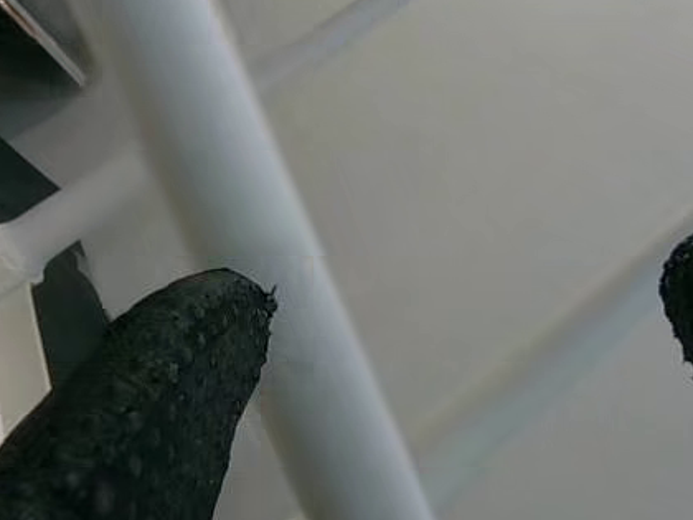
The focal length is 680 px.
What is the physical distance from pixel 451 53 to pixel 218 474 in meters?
0.787

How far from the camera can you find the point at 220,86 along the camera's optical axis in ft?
0.353

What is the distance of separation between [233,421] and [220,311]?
0.050 ft

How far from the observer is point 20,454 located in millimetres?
63

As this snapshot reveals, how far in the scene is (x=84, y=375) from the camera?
72 mm

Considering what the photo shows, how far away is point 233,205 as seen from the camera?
4.29 inches

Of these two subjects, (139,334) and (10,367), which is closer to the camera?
(139,334)

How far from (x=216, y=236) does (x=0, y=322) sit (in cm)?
37.3

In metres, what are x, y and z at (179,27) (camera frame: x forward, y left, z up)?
(0.105, 0.026, 0.036)

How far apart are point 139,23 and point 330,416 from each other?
0.068m

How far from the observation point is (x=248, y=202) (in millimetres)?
110

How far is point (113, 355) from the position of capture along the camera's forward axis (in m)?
0.075

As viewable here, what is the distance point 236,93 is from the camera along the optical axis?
0.361 ft

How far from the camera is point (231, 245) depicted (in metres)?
0.109

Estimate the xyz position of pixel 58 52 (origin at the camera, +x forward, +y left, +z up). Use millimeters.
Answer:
(864, 353, 258)

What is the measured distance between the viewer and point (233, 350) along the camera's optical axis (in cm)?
9.0

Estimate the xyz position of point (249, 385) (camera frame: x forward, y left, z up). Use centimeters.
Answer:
(9.8, 1.3, -1.8)

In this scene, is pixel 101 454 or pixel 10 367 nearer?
pixel 101 454

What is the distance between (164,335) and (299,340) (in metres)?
0.035

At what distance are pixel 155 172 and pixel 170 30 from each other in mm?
22
